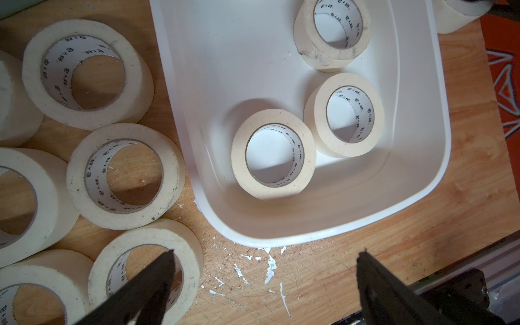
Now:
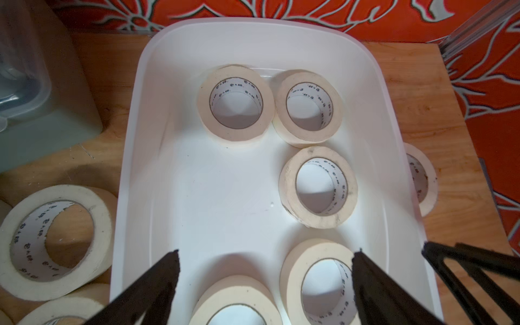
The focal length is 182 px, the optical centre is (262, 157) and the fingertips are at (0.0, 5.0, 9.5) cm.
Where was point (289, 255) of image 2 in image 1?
[310, 94]
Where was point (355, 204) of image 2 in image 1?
[369, 39]
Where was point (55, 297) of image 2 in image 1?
[105, 124]
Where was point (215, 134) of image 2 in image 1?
out of view
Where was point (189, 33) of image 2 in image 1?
out of view
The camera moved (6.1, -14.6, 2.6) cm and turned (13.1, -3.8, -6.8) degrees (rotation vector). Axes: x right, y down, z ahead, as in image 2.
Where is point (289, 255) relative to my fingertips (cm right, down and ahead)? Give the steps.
Match in image 1: (310, 94)
Lens distortion: small, but non-square pixels can throw off triangulation
Depth by eye ≈ 26.1 cm
Right of the camera ≈ 4.0 cm
Down from the camera ≈ 13.1 cm
Offset = (right, down, depth) - fingertips = (4.0, 13.1, 26.1) - (0.0, 5.0, 9.5) = (4.0, 8.1, 16.6) cm
Between the fingers? no
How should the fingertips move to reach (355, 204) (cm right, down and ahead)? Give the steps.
Match in image 1: (369, 39)
Lens distortion: small, but non-square pixels can throw off triangulation
Depth by eye ≈ 26.8 cm
Right of the camera ≈ 13.7 cm
Down from the camera ≈ 6.5 cm
Offset = (right, down, depth) - fingertips = (13.7, 6.5, 26.8) - (0.0, 5.0, 9.5) = (13.7, 1.5, 17.3) cm
Between the fingers? no
